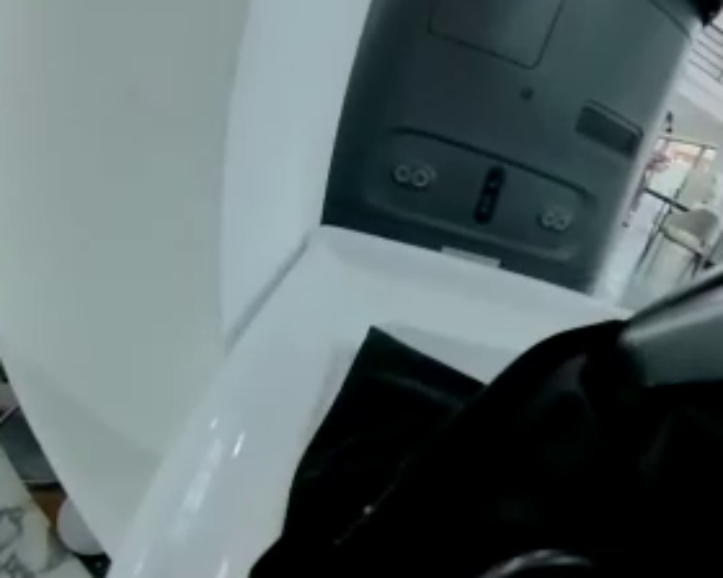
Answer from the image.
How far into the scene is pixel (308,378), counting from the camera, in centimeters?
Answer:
~23.9 cm
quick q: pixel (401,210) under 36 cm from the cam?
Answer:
Nope
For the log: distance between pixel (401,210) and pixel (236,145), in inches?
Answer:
~16.6 in
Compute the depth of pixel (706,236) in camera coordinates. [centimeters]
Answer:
~260.3 cm
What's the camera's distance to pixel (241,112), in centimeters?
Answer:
~21.2 cm
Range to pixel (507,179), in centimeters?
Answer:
~58.2 cm
